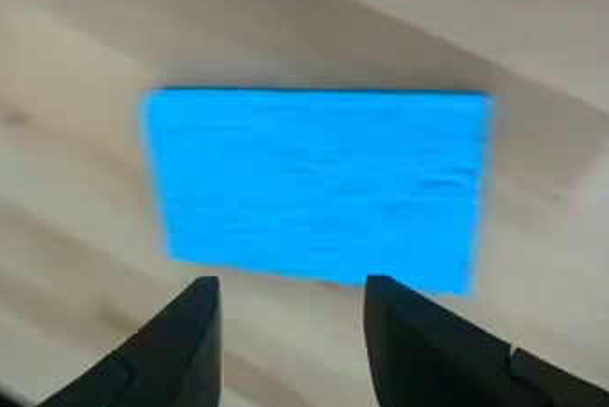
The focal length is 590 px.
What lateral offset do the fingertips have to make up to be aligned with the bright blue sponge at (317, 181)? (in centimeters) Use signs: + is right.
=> +1.0
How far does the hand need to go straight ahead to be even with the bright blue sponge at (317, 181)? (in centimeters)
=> 7.8
